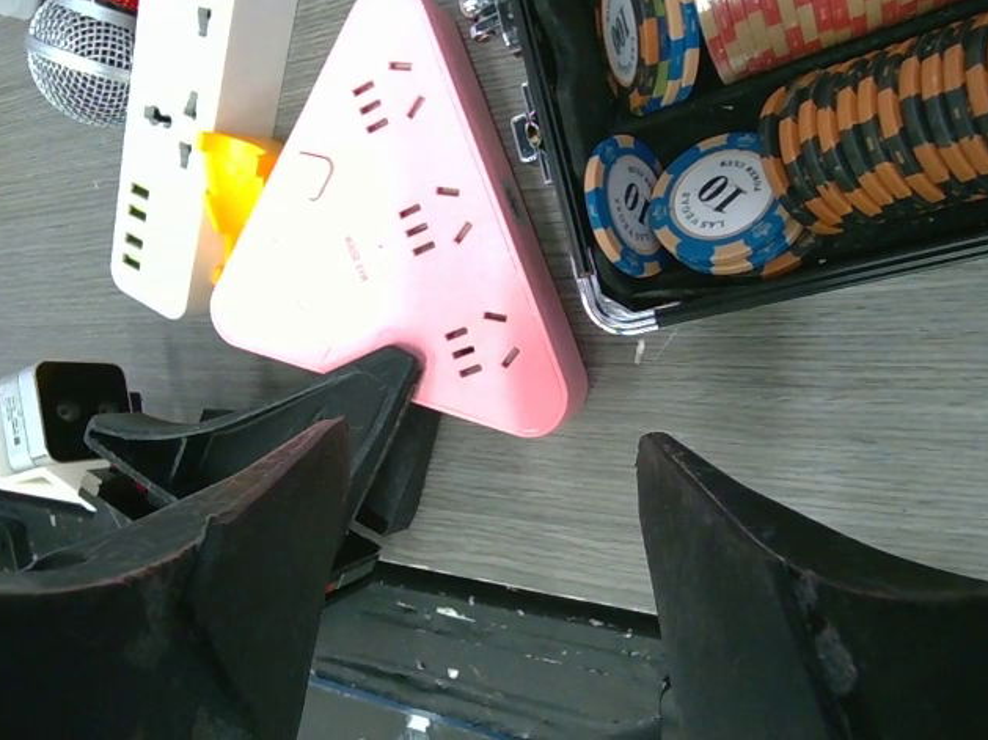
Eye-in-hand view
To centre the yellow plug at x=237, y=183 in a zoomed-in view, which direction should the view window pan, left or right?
left
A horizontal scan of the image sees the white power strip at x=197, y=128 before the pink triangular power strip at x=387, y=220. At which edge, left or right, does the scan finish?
right
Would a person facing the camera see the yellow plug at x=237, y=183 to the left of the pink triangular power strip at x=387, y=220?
no
